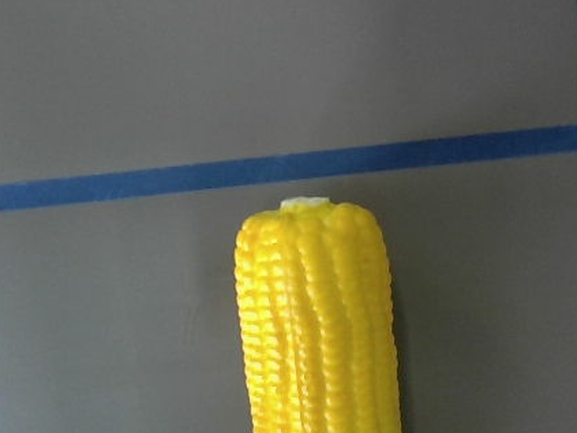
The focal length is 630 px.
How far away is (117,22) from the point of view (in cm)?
22.9

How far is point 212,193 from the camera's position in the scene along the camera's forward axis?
0.757 feet

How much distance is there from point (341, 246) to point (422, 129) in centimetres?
6.0

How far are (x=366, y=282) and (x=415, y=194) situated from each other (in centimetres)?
4.7

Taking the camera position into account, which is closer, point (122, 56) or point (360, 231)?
point (360, 231)

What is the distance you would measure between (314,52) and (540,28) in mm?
81

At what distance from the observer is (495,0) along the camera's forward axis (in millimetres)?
227

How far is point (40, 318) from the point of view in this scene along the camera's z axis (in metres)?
0.233

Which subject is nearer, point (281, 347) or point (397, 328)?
point (281, 347)

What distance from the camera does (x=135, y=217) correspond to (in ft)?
0.759

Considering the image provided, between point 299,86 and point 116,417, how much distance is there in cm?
14.0

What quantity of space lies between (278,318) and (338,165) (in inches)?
2.55

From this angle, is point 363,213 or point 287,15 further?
point 287,15

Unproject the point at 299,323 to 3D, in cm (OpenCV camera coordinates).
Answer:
(0.3, 3.3, 19.3)

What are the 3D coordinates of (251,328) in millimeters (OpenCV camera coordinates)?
(-12, 36, 200)

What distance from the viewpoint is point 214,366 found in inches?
9.18

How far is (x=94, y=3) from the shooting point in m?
0.229

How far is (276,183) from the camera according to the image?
0.230 meters

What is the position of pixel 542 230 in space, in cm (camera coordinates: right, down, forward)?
(9.2, 0.5, 22.9)

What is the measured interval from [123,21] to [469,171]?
0.136 metres

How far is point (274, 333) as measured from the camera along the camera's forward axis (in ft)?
0.639
